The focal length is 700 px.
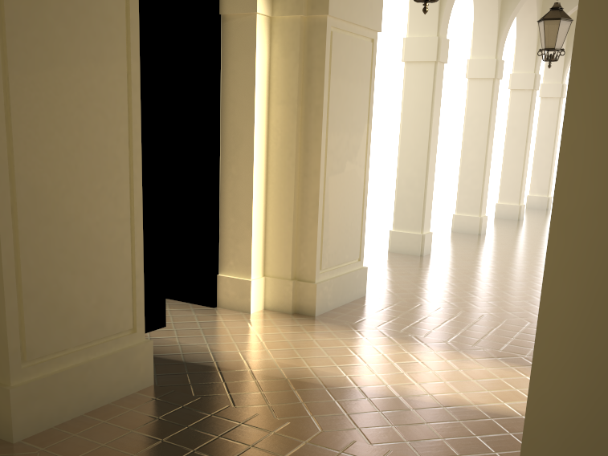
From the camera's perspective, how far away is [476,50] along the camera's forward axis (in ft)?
54.5

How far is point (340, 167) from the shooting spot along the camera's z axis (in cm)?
914

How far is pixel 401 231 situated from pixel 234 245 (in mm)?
5618

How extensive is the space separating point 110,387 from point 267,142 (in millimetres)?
4076

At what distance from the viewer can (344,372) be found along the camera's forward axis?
679 cm

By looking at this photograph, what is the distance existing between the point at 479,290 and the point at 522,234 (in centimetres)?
698

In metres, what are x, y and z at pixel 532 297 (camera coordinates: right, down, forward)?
(3.41, 1.04, 10.45)

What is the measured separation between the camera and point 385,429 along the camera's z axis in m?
5.50

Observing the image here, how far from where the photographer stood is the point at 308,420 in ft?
18.4

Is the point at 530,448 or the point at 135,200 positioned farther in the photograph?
the point at 135,200

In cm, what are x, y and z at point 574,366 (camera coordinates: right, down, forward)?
(118, 60, 300)

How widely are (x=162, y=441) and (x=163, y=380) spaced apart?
52.2 inches

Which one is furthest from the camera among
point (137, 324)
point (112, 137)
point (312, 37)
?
point (312, 37)

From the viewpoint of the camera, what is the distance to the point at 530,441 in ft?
10.3

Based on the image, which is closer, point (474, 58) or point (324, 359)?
point (324, 359)

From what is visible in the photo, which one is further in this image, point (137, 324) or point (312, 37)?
point (312, 37)

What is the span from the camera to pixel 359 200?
9714mm

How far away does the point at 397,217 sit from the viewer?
45.4 feet

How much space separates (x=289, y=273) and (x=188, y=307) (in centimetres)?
140

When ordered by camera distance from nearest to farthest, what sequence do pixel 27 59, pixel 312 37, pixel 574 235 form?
pixel 574 235 < pixel 27 59 < pixel 312 37

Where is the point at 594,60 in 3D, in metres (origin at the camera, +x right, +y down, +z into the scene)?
(1.15, -0.66, 2.88)

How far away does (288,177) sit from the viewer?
8797mm

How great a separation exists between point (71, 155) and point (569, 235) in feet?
12.3
